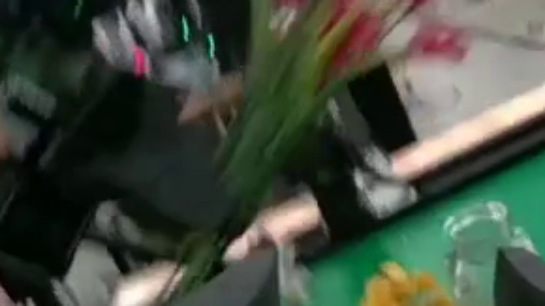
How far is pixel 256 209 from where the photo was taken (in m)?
0.234

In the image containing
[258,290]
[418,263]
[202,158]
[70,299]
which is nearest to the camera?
[258,290]

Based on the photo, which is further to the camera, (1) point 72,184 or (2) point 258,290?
(1) point 72,184

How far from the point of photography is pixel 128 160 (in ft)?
0.827

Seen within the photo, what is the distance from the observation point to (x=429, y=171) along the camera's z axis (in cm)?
77.5

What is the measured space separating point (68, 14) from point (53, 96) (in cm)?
3.3

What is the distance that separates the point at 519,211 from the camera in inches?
24.74

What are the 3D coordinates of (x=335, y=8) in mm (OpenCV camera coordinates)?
(25, -56, 236)

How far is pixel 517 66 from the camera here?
3.410 metres

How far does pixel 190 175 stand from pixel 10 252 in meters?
0.100

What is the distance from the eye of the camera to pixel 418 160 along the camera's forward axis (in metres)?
0.822

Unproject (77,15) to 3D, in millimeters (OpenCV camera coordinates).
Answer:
(-75, -53, 247)

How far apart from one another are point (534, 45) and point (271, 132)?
3.747m

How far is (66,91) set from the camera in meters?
0.249

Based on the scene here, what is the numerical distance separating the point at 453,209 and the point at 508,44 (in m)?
3.456

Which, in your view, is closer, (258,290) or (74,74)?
(258,290)

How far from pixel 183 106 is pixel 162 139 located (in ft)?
0.054

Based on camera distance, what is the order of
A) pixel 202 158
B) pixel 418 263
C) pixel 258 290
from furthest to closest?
pixel 418 263, pixel 202 158, pixel 258 290

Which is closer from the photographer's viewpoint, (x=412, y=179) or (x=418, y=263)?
(x=418, y=263)

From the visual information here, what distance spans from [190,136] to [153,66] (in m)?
0.038

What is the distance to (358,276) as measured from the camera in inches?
25.52

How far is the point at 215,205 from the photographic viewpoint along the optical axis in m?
0.231

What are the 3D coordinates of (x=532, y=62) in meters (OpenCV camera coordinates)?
(1.484, -0.514, 3.341)
